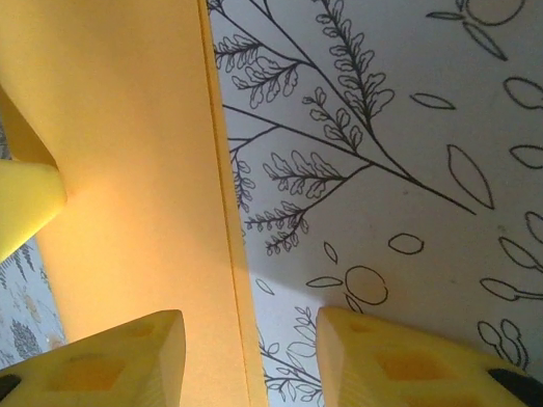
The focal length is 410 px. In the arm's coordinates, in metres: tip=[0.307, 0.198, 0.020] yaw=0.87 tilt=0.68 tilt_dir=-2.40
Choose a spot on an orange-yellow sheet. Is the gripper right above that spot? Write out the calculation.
Orange-yellow sheet: pixel (91, 22)
Spot straight below the gripper: (276, 304)
Offset right in the image ≈ -0.059 m
Offset up in the image ≈ 0.067 m
Image right, in the arm's axes = (cos(yaw), sin(yaw)) = (cos(0.87), sin(0.87)) = (0.645, 0.764)
Image up, in the arm's axes = (-sin(yaw), cos(yaw)) = (-0.764, 0.645)
Move = offset right × image right + offset up × image up = -0.059 × (0.645, 0.764) + 0.067 × (-0.764, 0.645) = (-0.089, -0.002) m
Goal = tip + move = (0.307, 0.198) + (-0.089, -0.002) = (0.218, 0.196) m
Length of the move = √((-0.089)² + (-0.002)²) = 0.089 m
Lined up (within 0.02 m)? 0.089 ≥ 0.02, so no
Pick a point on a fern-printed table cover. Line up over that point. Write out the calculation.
Fern-printed table cover: pixel (6, 318)
Spot straight below the gripper: (276, 304)
Offset right in the image ≈ -0.219 m
Offset up in the image ≈ -0.118 m
Image right, in the arm's axes = (cos(yaw), sin(yaw)) = (cos(0.87), sin(0.87)) = (0.645, 0.764)
Image up, in the arm's axes = (-sin(yaw), cos(yaw)) = (-0.764, 0.645)
Move = offset right × image right + offset up × image up = -0.219 × (0.645, 0.764) + (-0.118) × (-0.764, 0.645) = (-0.051, -0.243) m
Goal = tip + move = (0.307, 0.198) + (-0.051, -0.243) = (0.256, -0.045) m
Length of the move = √((-0.051)² + (-0.243)²) = 0.248 m
Lined up before the move (within 0.02 m)? 0.248 ≥ 0.02, so no
